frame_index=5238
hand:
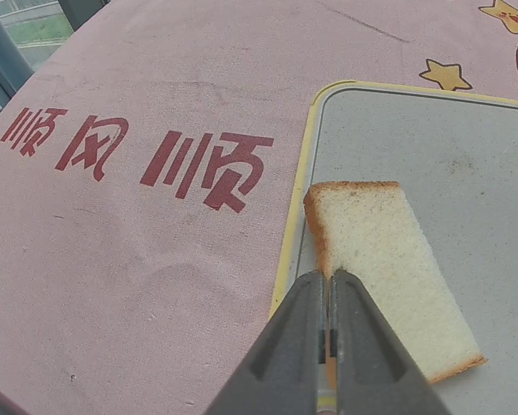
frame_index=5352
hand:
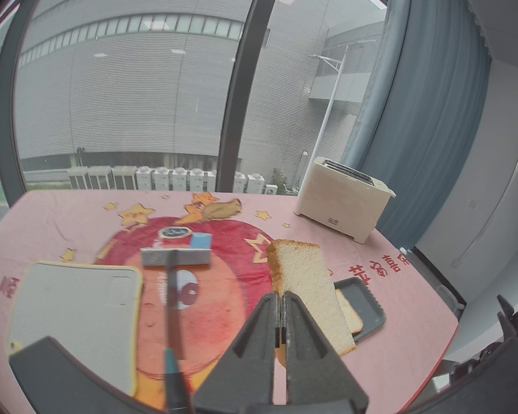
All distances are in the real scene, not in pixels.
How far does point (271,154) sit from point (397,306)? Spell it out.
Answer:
Seventy-nine centimetres.
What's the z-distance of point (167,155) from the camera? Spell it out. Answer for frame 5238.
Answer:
Sixteen centimetres.
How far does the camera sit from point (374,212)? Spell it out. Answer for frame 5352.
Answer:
Thirty-seven centimetres.
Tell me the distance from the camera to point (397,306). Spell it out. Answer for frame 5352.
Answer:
Twenty-five centimetres.
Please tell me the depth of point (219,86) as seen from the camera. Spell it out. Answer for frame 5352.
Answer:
Sixty-seven centimetres.
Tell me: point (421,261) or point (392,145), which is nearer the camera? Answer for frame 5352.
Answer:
Point (392,145).
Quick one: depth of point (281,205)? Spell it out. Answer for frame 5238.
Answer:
Thirteen centimetres.
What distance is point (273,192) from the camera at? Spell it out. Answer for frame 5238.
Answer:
Fourteen centimetres.
